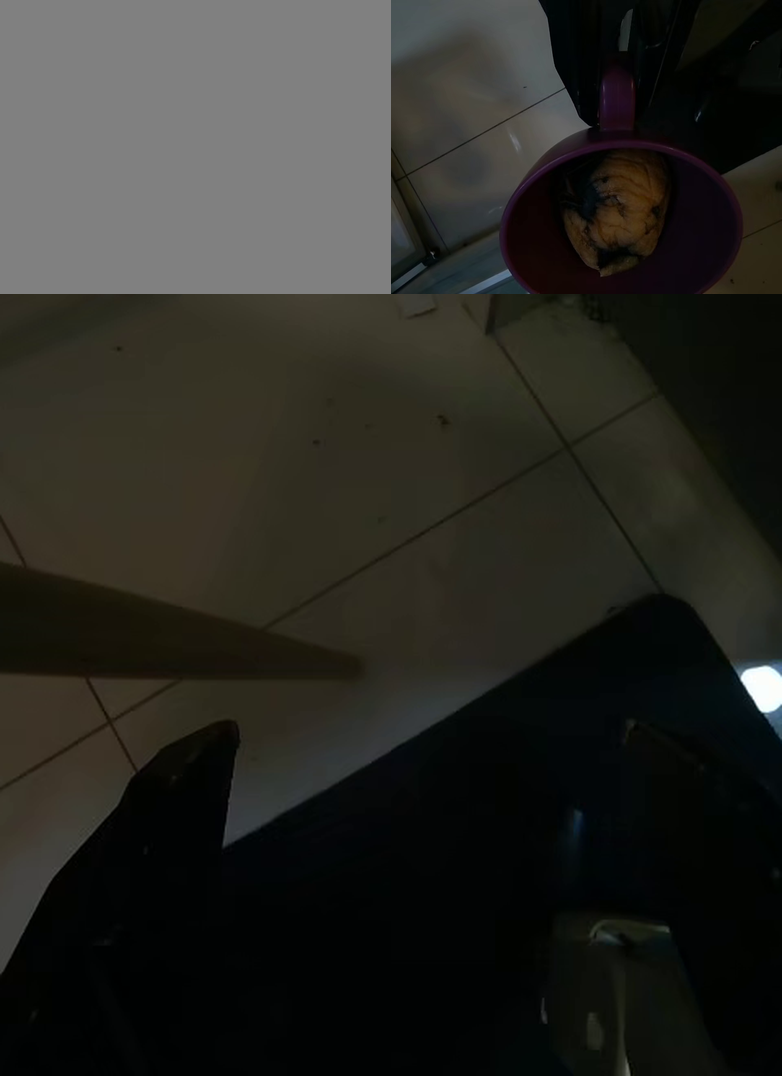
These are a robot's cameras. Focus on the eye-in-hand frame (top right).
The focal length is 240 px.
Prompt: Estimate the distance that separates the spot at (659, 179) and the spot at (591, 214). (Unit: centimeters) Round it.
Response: 4

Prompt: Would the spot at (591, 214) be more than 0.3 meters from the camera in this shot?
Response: no

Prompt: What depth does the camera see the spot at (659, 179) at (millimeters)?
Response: 115

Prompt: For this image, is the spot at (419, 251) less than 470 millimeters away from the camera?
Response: no

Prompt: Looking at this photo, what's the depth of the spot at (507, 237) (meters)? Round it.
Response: 0.10

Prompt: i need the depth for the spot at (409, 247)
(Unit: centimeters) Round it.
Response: 58

